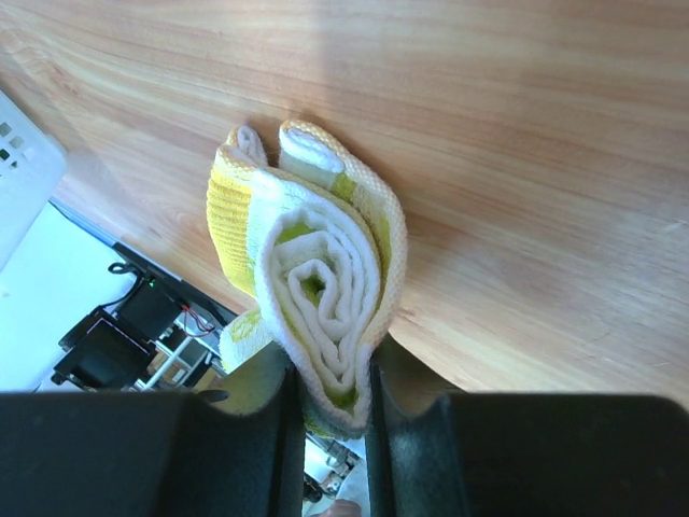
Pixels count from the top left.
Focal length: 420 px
Q: Say the depth of point column 379, row 203. Answer in inches. Digits only.
A: 4.4
Q: closer one? point column 162, row 250 / point column 58, row 93
A: point column 58, row 93
Q: Checking: how far is point column 460, row 149 from my camera right now in inches? Digits only.
A: 3.5
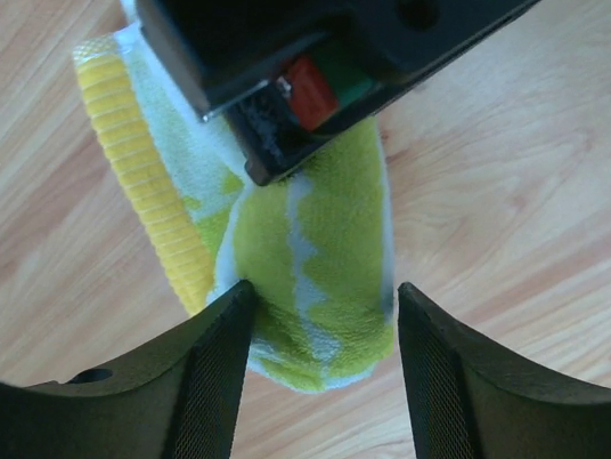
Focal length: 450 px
Q: Say the depth of point column 159, row 389. Answer in inches. Digits only.
A: 2.7
Q: closer one? point column 407, row 270 / point column 560, row 55
A: point column 560, row 55
Q: Checking: how far is point column 405, row 139 from my camera right now in inches? Digits only.
A: 5.8
